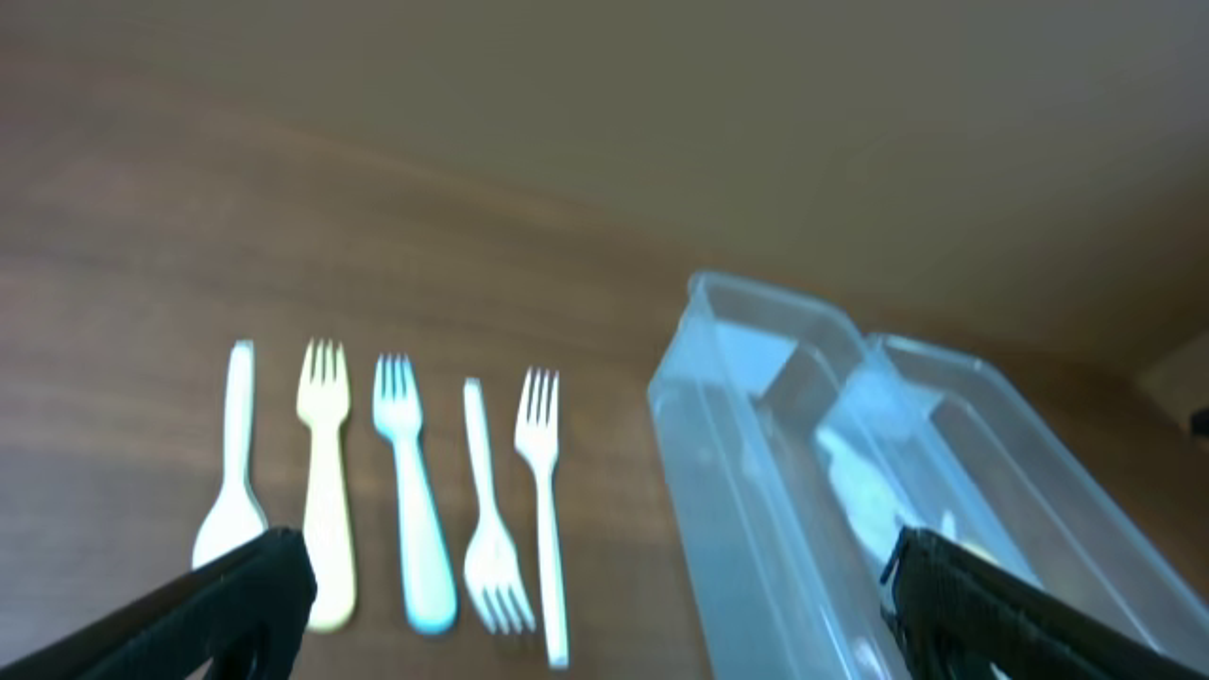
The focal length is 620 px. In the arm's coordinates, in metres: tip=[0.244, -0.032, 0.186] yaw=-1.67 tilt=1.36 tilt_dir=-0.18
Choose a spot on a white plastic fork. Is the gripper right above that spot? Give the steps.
White plastic fork: pixel (325, 374)
Going straight down, the gripper lands: below the image
Error right in the image: about -0.093 m
Error up in the image: about 0.207 m
Image right, in the arm's axes = (cos(yaw), sin(yaw)) = (cos(-1.67), sin(-1.67)) = (-0.099, -0.995)
Image up, in the arm's axes = (-sin(yaw), cos(yaw)) = (0.995, -0.099)
Move = error right * image right + error up * image up = -0.093 * (-0.099, -0.995) + 0.207 * (0.995, -0.099) = (0.215, 0.072) m
New position = tip + move = (0.244, -0.032) + (0.215, 0.072) = (0.459, 0.040) m
Length of the move = sqrt(0.215^2 + 0.072^2) = 0.227 m
Lined up (within 0.02 m)? 0.227 >= 0.02, so no
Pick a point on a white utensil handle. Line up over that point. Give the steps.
White utensil handle: pixel (429, 595)
Going straight down, the gripper lands: below the image
Error right in the image: about -0.007 m
Error up in the image: about 0.090 m
Image right, in the arm's axes = (cos(yaw), sin(yaw)) = (cos(-1.67), sin(-1.67)) = (-0.099, -0.995)
Image up, in the arm's axes = (-sin(yaw), cos(yaw)) = (0.995, -0.099)
Move = error right * image right + error up * image up = -0.007 * (-0.099, -0.995) + 0.090 * (0.995, -0.099) = (0.090, -0.002) m
New position = tip + move = (0.244, -0.032) + (0.090, -0.002) = (0.334, -0.034) m
Length of the move = sqrt(0.090^2 + (-0.002)^2) = 0.090 m
Lined up already (within 0.02 m)? 0.090 >= 0.02, so no
